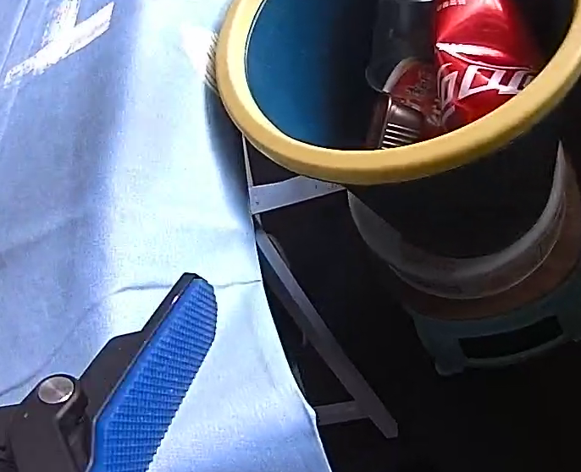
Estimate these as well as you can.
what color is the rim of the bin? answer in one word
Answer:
yellow
Looking at this photo, is the point at x=185, y=36 or the point at x=141, y=223 farther from where the picture was taken?
Answer:
point at x=185, y=36
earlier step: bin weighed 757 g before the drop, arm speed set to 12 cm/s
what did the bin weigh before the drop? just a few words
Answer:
757 g
please estimate depth for the red can at x=482, y=57
[metres] Leave out the unit.
Answer:
0.281
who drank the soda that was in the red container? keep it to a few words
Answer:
can't tell from the photo
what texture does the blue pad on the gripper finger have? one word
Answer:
ridged
